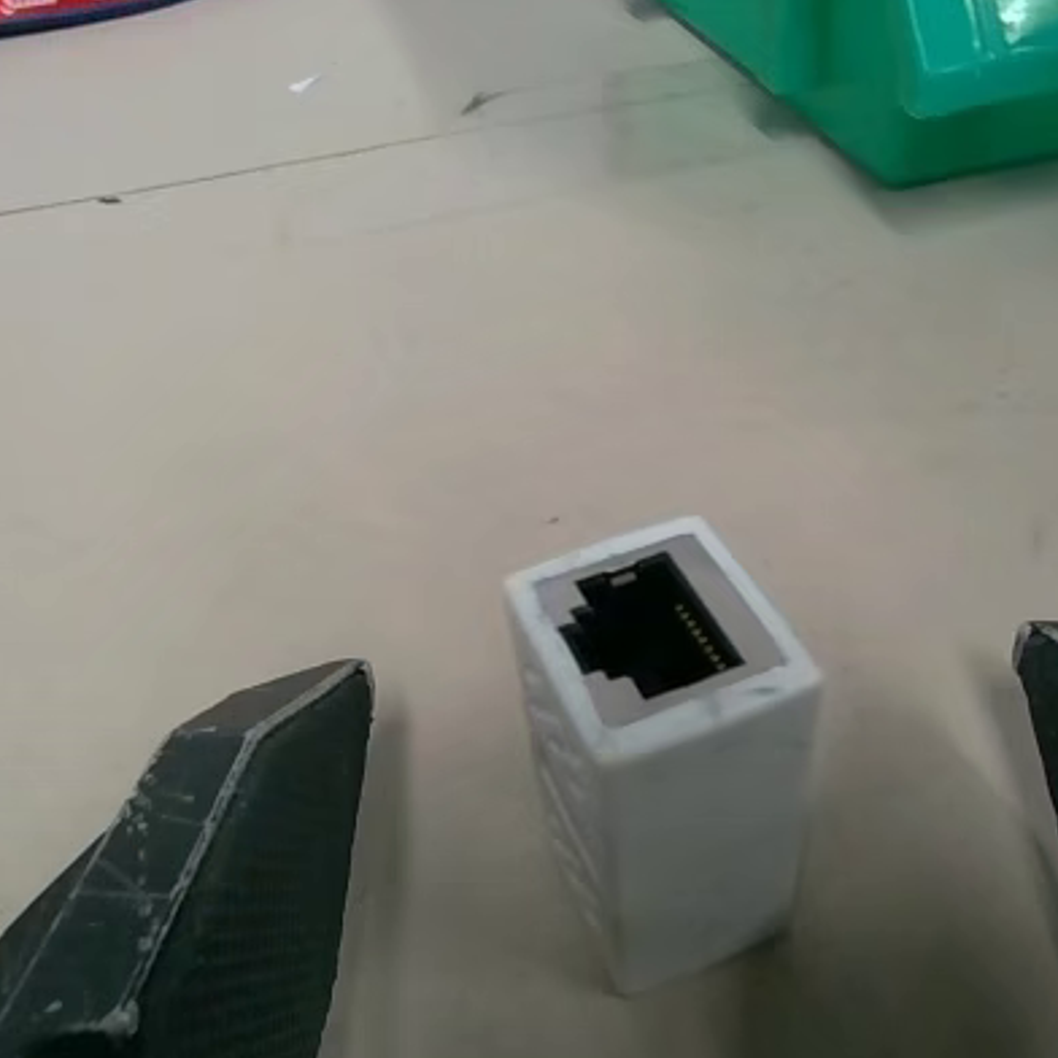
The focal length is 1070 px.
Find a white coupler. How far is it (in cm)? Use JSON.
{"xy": [659, 743], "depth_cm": 7.6}
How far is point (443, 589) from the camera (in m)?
0.127
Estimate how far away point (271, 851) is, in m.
0.073
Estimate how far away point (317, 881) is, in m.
0.083
